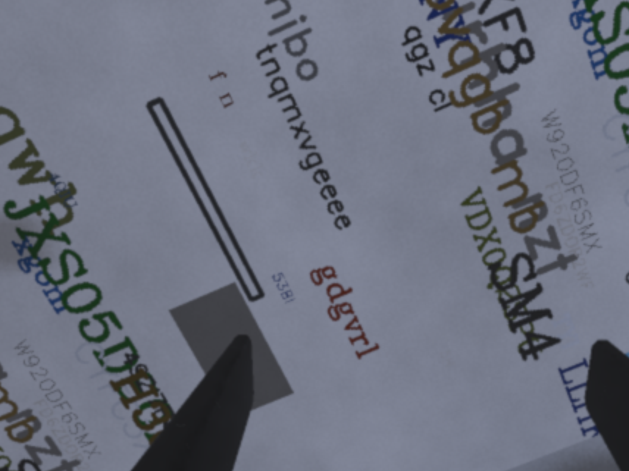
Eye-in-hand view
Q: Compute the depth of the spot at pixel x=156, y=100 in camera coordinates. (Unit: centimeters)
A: 17.3 centimeters
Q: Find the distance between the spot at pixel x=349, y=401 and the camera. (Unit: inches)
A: 7.6 inches
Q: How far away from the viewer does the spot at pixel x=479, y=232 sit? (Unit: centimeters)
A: 17.8 centimeters
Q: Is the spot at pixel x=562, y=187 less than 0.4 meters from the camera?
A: Yes
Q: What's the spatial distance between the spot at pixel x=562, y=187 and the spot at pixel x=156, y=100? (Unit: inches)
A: 4.6 inches
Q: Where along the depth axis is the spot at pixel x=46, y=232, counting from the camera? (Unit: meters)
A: 0.184 meters
